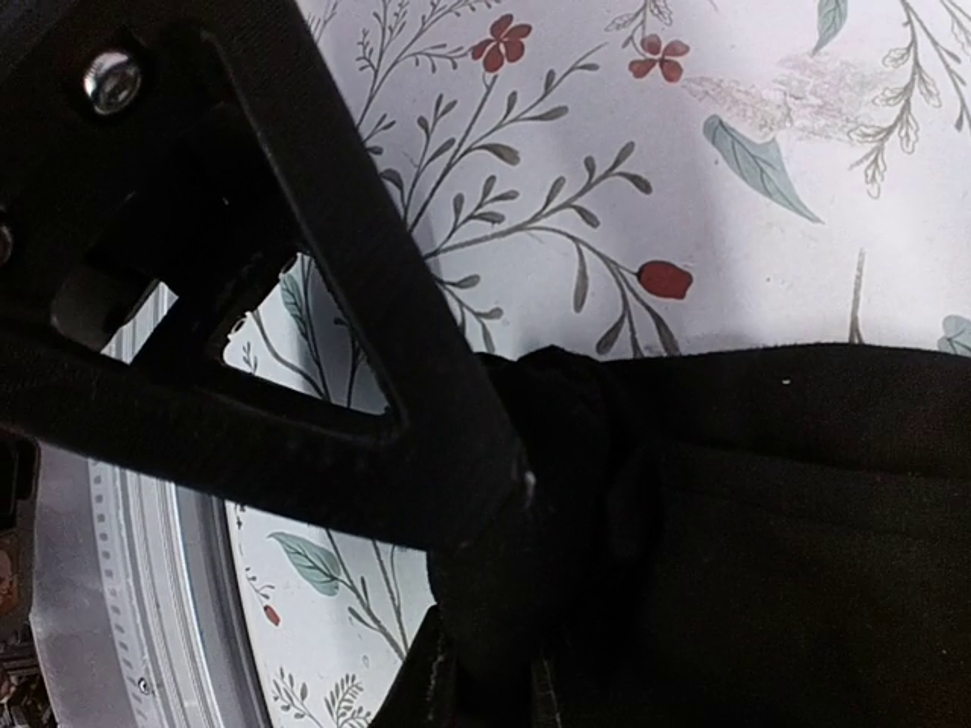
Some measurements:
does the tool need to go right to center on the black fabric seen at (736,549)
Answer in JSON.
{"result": true}

